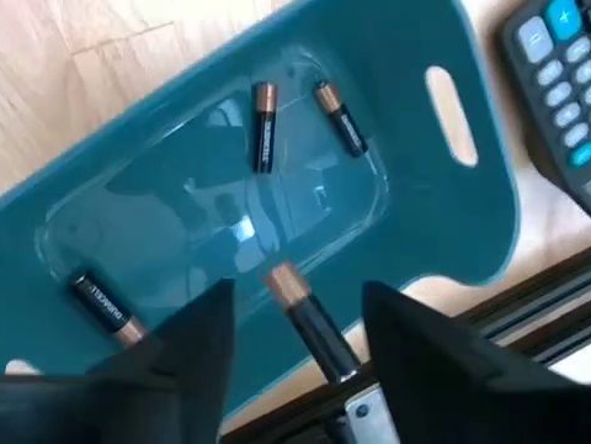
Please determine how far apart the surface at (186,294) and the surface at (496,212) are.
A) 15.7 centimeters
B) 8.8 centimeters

A

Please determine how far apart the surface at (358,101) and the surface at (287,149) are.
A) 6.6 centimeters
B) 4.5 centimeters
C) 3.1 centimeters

B

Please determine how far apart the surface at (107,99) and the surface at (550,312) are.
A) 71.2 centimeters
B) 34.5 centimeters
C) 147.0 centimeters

B

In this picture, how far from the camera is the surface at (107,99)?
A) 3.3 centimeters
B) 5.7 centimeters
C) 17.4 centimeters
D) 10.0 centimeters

C

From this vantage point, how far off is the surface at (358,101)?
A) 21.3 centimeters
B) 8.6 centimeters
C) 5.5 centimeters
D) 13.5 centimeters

A

